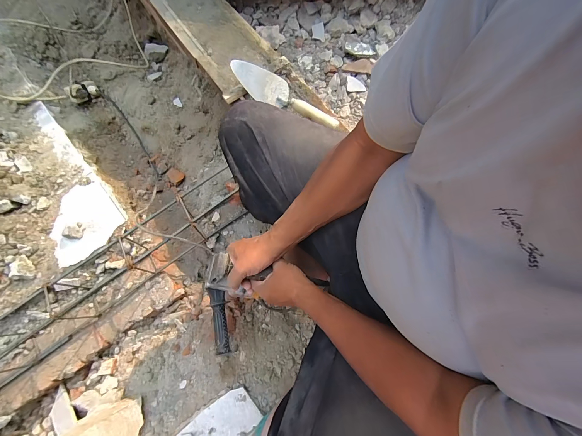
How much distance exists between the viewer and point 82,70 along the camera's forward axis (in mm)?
1073

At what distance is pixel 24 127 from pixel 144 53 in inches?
20.57

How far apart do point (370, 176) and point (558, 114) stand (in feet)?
0.80

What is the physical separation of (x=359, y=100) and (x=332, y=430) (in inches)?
35.52

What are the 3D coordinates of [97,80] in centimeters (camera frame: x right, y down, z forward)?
(-77.1, -55.0, 105.8)

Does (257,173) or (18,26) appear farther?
(18,26)

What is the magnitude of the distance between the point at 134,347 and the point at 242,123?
0.79m

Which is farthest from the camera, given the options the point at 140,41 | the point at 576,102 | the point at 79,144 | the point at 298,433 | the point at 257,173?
the point at 140,41

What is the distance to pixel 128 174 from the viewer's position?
1.04 m

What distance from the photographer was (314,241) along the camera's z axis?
20.06 inches

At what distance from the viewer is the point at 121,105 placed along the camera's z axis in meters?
1.04

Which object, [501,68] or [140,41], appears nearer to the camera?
[501,68]

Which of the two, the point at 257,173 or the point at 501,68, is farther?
the point at 257,173

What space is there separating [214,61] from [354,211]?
0.64 m

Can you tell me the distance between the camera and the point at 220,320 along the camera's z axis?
26.57 inches

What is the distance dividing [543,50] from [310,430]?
42.1 cm

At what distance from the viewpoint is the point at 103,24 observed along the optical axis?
3.847 feet

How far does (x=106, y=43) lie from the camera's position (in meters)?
1.10

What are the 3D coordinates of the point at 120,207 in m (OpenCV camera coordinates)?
(-0.560, -0.034, 0.871)

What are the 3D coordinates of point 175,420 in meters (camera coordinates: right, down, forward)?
(-0.311, 0.545, 0.712)

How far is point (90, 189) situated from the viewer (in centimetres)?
85.9

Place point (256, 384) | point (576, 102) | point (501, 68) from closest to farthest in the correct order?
point (576, 102) → point (501, 68) → point (256, 384)

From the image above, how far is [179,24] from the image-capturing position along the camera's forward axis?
811mm
